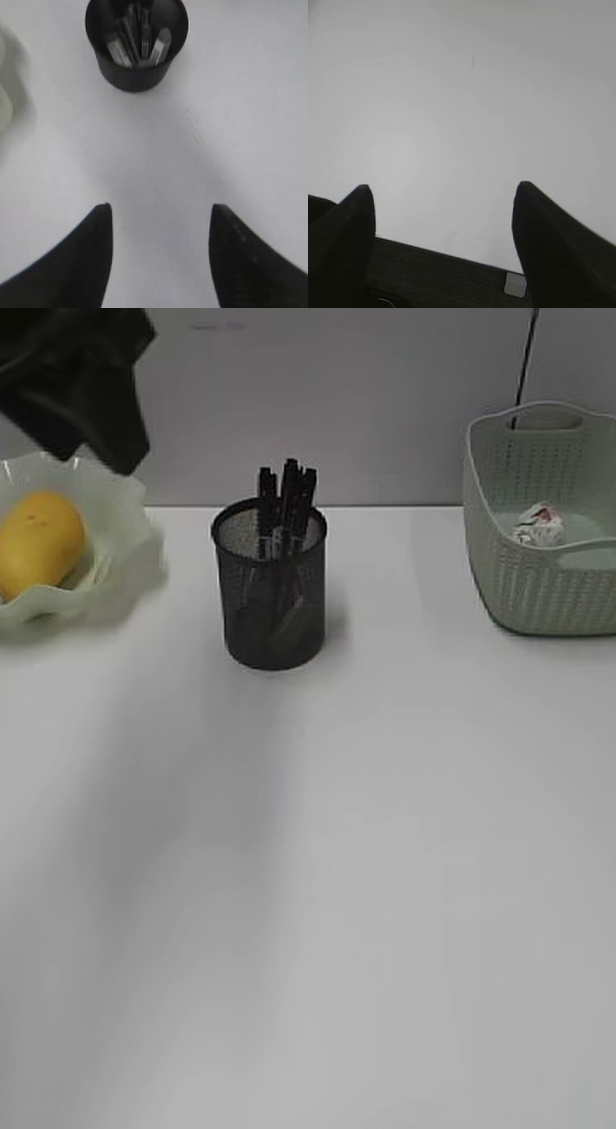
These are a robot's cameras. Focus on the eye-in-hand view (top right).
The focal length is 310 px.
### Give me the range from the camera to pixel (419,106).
Roughly 371 mm from the viewpoint.

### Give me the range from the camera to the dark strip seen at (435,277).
Roughly 913 mm from the viewpoint.

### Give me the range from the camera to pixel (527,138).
Roughly 356 mm from the viewpoint.

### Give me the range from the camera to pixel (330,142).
Roughly 349 mm from the viewpoint.

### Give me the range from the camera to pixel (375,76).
Roughly 388 mm from the viewpoint.

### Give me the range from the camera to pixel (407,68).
Roughly 395 mm from the viewpoint.

